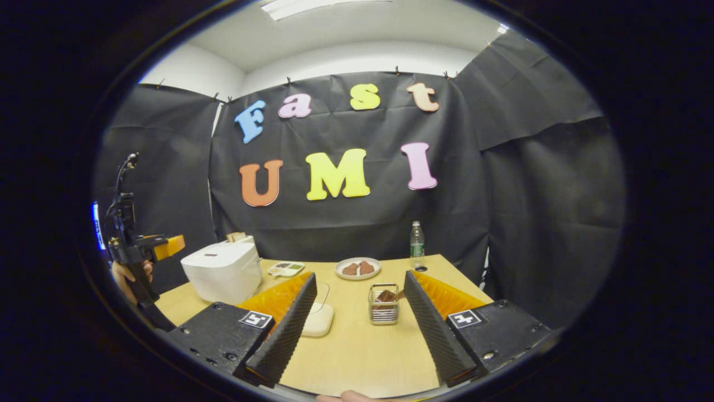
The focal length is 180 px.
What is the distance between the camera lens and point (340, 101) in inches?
39.38

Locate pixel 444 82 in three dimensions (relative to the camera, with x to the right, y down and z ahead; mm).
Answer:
(655, -1054, 939)

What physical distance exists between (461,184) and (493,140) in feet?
1.22

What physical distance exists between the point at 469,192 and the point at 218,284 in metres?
1.24

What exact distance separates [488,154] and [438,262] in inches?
29.54

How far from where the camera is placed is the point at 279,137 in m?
1.02

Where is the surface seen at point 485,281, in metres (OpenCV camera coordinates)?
(0.913, 0.626, 0.933)

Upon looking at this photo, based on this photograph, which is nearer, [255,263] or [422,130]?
[255,263]

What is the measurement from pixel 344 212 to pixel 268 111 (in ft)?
3.21

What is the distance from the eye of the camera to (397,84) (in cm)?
99.0

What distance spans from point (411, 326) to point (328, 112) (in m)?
1.25

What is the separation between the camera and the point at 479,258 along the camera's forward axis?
3.023 ft

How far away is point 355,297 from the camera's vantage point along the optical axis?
0.53 metres

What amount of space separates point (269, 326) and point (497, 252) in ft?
3.85

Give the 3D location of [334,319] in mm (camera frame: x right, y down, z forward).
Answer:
(-64, 359, 399)

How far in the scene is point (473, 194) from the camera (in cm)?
89.8

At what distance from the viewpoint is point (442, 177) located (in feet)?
3.08

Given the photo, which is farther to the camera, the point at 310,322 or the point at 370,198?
the point at 370,198

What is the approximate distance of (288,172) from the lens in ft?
3.30

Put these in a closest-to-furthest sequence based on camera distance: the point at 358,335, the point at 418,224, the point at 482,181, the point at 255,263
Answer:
the point at 358,335
the point at 255,263
the point at 418,224
the point at 482,181

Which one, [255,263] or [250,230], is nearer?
[255,263]

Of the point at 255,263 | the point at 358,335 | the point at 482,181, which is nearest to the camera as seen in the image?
the point at 358,335

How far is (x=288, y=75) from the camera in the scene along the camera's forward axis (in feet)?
3.38
